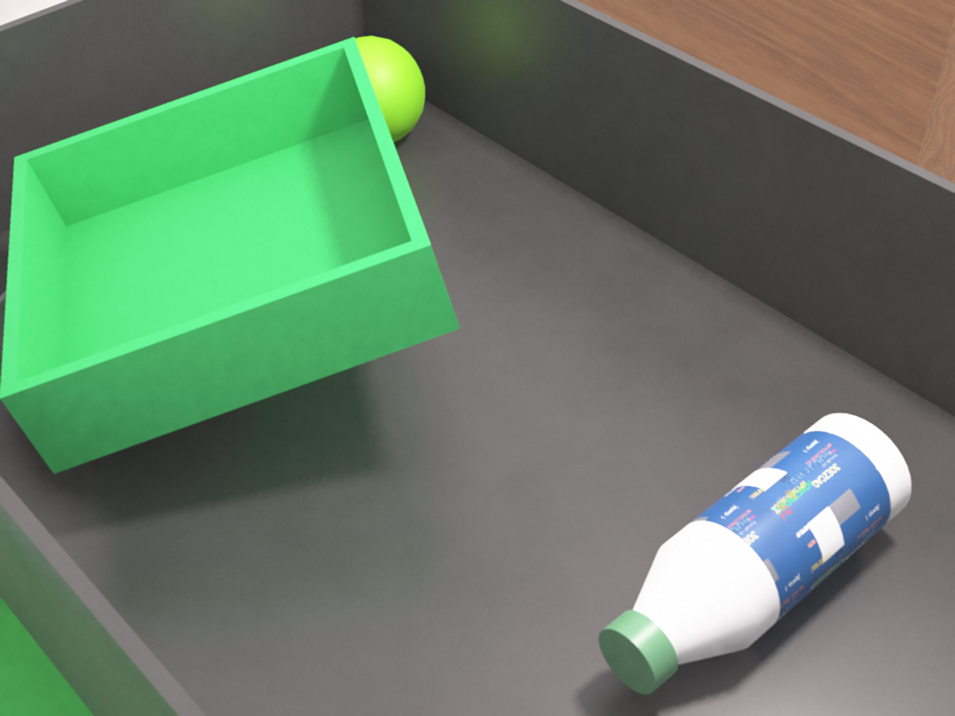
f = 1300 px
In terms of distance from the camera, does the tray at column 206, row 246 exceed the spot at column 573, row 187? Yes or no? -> no
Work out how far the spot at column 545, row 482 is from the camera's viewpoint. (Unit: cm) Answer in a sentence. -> Measured from the camera, the spot at column 545, row 482 is 60.8 centimeters away.
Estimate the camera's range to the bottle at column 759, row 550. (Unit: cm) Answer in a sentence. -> The depth of the bottle at column 759, row 550 is 51.4 centimeters.
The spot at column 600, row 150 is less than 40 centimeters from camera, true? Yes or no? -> no
